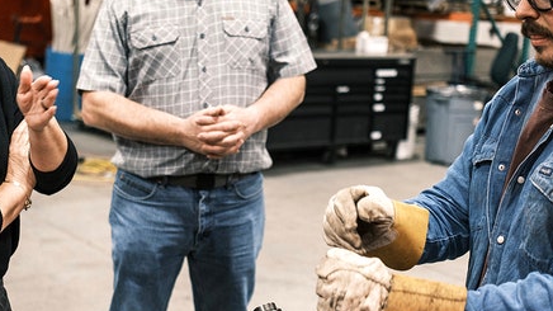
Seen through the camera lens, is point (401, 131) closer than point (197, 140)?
No

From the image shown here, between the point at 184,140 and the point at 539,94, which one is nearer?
the point at 539,94

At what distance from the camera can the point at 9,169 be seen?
165cm

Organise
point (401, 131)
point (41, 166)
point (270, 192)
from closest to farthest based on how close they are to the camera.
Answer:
point (41, 166), point (270, 192), point (401, 131)

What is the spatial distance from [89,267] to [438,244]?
2926 millimetres

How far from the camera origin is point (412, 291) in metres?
1.11

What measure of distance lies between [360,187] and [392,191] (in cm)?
449

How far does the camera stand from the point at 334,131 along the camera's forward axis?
6.68 meters

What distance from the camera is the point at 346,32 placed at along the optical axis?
7188mm

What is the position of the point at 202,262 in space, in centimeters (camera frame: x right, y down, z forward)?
(-22, 32, 230)

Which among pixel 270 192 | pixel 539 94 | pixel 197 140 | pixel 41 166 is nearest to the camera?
pixel 539 94

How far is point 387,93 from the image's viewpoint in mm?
6959

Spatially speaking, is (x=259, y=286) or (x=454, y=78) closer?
(x=259, y=286)

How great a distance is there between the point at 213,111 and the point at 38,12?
7.77 m

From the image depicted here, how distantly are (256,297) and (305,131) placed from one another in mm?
2827

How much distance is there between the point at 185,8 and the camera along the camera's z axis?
2.24 meters

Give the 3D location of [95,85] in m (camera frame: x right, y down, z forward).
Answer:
(-0.52, -0.20, 2.21)

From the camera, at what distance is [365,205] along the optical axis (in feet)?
4.61

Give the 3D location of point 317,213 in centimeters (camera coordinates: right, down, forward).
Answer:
(28, 39, 526)

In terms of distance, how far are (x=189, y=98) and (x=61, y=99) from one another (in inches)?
226

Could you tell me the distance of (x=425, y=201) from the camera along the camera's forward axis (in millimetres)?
1542

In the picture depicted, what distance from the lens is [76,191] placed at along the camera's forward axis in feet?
18.1

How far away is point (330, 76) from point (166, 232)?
447cm
